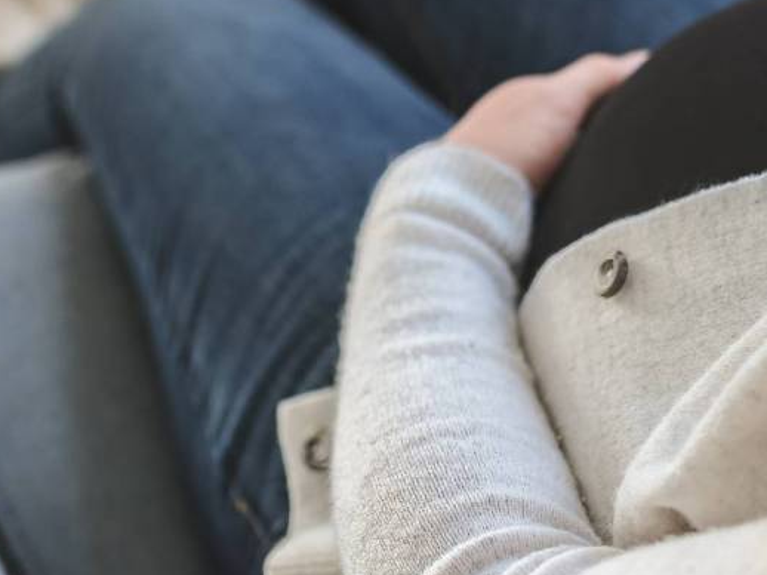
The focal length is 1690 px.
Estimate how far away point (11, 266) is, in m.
1.098
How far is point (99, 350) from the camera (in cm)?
107.2
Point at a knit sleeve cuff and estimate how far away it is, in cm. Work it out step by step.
Location: (456, 196)
Edges: (381, 177), (527, 215)
Size in pixels = sqrt((527 - 381)^2 + (215 - 177)^2) = 151 px
Real size: about 8.0 cm
Depth = focal length * real size / size in pixels = 1690 * 8.0 / 151 = 89.5 cm
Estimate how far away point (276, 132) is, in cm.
103.6
